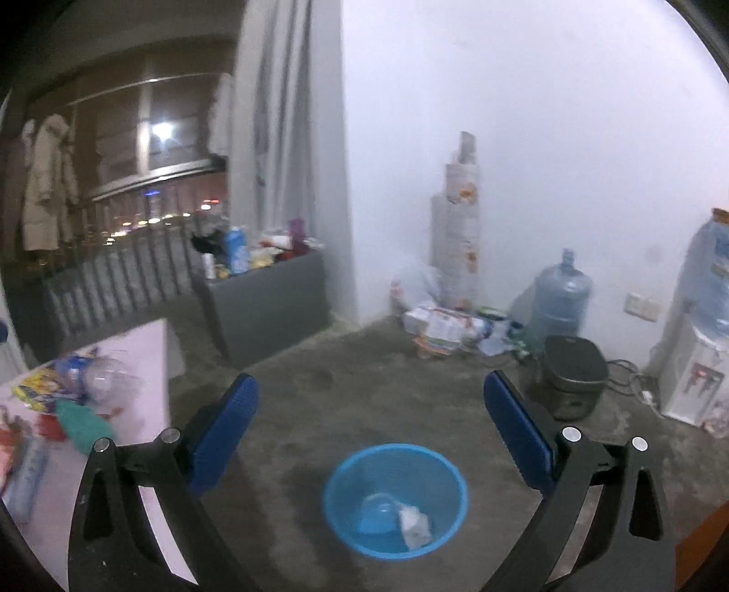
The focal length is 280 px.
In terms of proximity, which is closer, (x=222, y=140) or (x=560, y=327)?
(x=560, y=327)

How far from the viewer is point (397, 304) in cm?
156.2

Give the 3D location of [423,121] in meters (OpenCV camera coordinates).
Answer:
(0.251, -0.948, 1.308)

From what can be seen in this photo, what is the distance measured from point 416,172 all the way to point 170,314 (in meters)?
2.02

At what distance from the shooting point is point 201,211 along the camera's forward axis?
2.00 meters

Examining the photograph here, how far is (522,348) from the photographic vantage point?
1.23m

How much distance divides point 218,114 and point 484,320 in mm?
2088

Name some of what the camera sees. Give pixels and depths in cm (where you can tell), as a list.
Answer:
- blue basket (449, 478)
- concrete floor (365, 364): 126.1 cm

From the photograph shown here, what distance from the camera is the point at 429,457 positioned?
564 millimetres

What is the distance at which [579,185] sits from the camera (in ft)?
3.05

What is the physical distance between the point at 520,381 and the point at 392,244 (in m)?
0.91

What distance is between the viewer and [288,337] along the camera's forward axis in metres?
1.29

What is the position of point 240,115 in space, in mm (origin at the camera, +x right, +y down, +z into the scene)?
(-639, -842, 1005)

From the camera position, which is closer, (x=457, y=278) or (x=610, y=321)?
(x=610, y=321)

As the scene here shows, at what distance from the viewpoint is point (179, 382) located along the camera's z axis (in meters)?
1.06

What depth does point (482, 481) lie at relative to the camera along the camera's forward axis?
680 millimetres

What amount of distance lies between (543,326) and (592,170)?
0.75 meters
